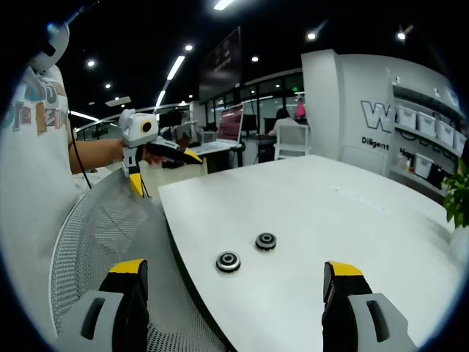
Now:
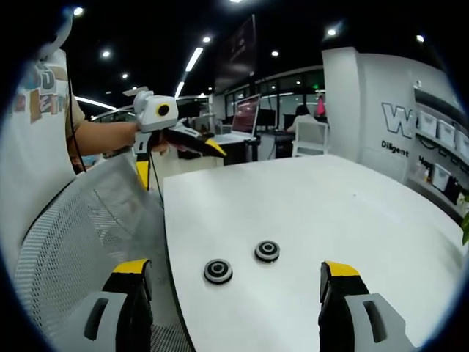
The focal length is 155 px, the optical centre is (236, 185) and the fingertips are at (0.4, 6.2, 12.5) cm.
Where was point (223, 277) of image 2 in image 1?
[233, 266]
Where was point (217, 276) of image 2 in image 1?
[228, 265]
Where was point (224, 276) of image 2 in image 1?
[234, 265]
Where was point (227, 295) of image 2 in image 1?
[238, 281]
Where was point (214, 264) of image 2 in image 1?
[224, 255]
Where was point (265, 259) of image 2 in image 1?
[265, 247]
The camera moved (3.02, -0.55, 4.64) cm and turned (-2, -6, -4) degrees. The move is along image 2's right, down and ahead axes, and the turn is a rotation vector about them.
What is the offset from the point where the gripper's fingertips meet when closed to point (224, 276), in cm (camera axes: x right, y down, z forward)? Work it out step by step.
In image 1: (234, 265)
Lens distortion: large, but it has little effect on this depth
Without the rotation = (234, 265) rotated by (2, 6, 4) degrees = (245, 259)
Parallax in x = 245 - 224 = 21 px
Pixels from centre = 245 - 236 = 9 px
Depth = (focal length · move right - pixels from centre · move ahead) / parallax = (155 · 3.02 - 9 · 4.64) / 21 = (468.1 - 41.76) / 21 = 426.34 / 21 = 20.3 cm
Right of the camera ≈ -1.8 cm
Down from the camera ≈ 13.6 cm
Offset = (right, down, depth) - fingertips = (-1.8, 13.6, 20.3) - (0.4, 6.2, 12.5) = (-2.2, 7.4, 7.8) cm
Between the fingers? no
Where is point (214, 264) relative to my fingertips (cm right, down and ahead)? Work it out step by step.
In image 1: (224, 255)
Lens distortion: small
Without the rotation = (224, 255) rotated by (2, 6, 4) degrees = (236, 248)
Parallax in x = 236 - 214 = 22 px
Pixels from centre = 236 - 236 = 0 px
Depth = (focal length · move right - pixels from centre · move ahead) / parallax = (155 · 3.02 - 0 · 4.64) / 22 = (468.1 - 0) / 22 = 468.1 / 22 = 21.3 cm
Right of the camera ≈ -3.4 cm
Down from the camera ≈ 12.0 cm
Offset = (right, down, depth) - fingertips = (-3.4, 12.0, 21.3) - (0.4, 6.2, 12.5) = (-3.8, 5.8, 8.8) cm
Between the fingers? no
